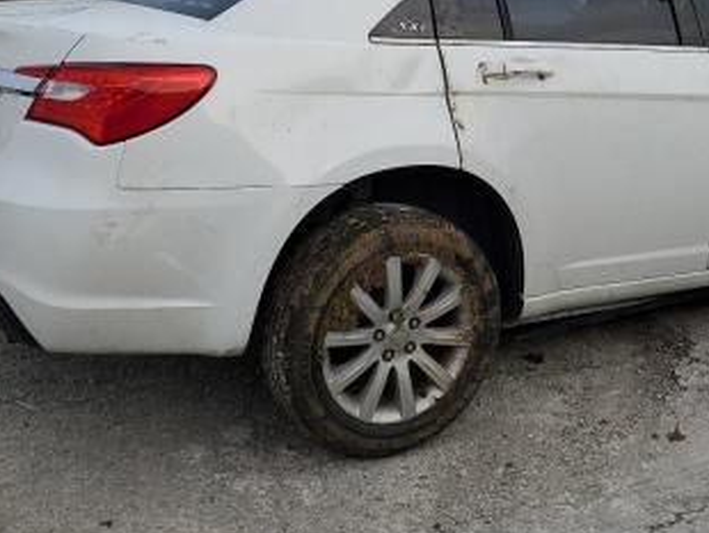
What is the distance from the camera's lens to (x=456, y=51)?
338 centimetres

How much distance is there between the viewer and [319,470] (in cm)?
342

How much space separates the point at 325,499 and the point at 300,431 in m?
0.22

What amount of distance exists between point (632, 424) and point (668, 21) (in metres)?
1.29

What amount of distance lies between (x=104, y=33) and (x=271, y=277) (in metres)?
0.79

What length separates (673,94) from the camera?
12.0 ft

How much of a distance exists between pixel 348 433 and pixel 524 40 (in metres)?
1.25

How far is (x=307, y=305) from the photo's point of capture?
320cm

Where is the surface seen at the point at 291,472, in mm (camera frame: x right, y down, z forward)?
(-170, 567, 3408)

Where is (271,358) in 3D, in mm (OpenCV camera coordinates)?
(-220, 241, 3262)

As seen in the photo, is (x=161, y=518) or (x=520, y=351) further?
(x=520, y=351)

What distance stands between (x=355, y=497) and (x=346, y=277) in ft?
1.93

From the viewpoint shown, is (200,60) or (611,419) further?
(611,419)

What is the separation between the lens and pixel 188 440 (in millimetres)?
3600

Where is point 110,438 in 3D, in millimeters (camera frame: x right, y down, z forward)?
(-704, 494, 3618)

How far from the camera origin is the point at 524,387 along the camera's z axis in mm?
3908

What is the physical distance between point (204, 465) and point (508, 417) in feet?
3.05

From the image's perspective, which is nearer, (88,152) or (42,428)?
(88,152)

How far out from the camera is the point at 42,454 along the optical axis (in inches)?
139

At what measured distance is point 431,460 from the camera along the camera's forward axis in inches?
136

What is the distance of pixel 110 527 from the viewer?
3158 millimetres
